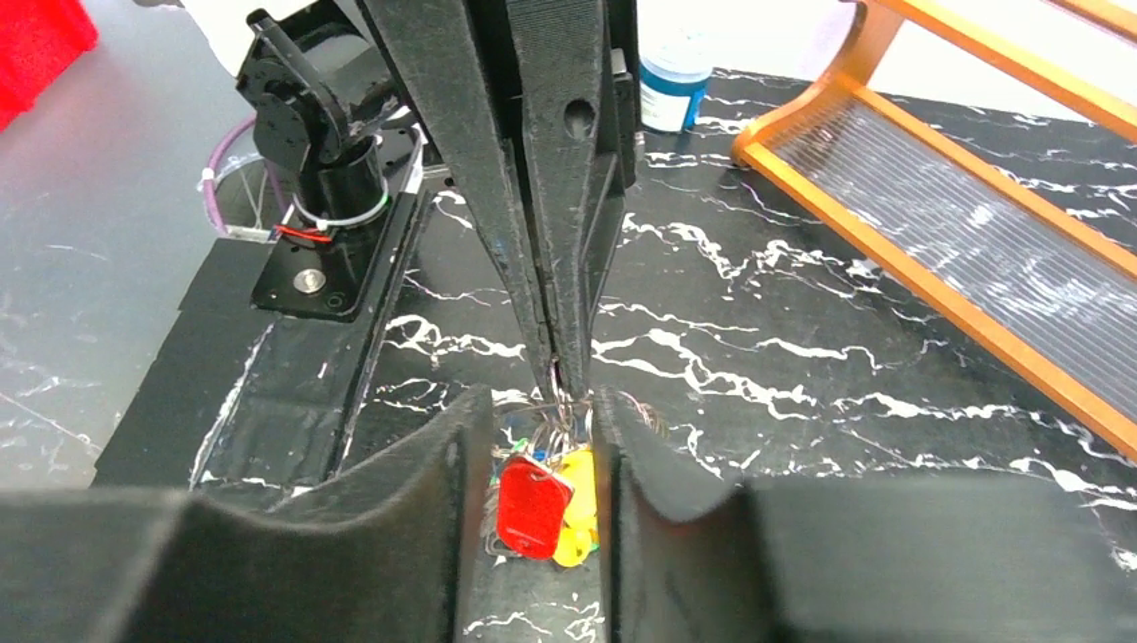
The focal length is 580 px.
Suppose the red bin at <48, 34> gets nudged to the left in the picture; would it end up more centred?
No.
Placing a thin print of this photo face down on a lightbox and looking down through the paper, which side would the red bin at <48, 34> appear on: right or left?
Right.
